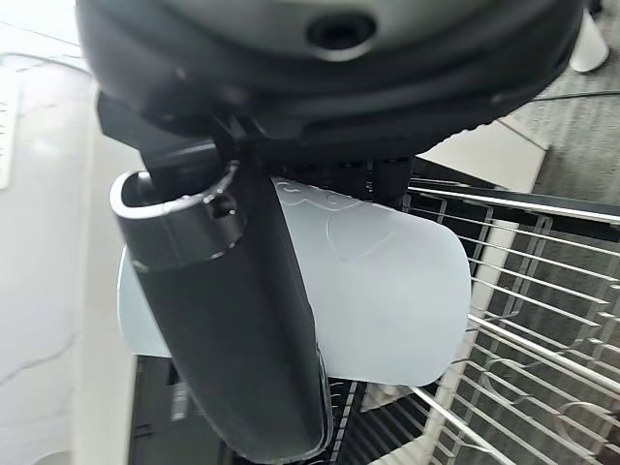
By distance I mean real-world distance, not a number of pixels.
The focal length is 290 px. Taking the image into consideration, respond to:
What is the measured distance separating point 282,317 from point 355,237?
51 mm

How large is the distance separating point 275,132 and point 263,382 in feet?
0.190

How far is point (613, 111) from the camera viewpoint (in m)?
0.501

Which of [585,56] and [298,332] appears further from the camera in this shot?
[585,56]

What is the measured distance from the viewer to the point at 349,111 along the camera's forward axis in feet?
0.159

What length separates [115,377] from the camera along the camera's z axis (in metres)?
0.241

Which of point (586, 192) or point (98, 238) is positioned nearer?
point (98, 238)

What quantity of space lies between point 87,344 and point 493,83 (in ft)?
0.904

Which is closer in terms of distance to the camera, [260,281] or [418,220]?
[260,281]

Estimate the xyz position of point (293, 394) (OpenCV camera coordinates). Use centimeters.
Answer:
(-0.4, 4.0, 7.6)

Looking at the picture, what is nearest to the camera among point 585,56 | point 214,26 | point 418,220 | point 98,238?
point 214,26

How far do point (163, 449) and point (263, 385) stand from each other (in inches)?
12.34

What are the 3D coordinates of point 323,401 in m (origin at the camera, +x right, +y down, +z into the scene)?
(0.004, 0.049, 0.088)

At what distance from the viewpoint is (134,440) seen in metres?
0.272

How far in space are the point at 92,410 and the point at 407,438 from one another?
0.589 m

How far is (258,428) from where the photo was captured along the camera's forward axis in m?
0.079

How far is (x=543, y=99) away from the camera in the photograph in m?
0.586

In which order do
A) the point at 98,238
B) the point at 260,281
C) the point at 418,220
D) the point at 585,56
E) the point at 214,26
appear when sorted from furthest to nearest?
1. the point at 585,56
2. the point at 98,238
3. the point at 418,220
4. the point at 260,281
5. the point at 214,26

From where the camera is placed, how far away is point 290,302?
6.9 centimetres

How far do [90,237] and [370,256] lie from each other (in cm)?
19.3

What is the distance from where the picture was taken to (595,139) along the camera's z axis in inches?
20.50

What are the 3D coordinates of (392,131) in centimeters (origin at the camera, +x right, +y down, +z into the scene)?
(1.6, -2.1, 5.5)

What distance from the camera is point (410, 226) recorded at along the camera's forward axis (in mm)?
115
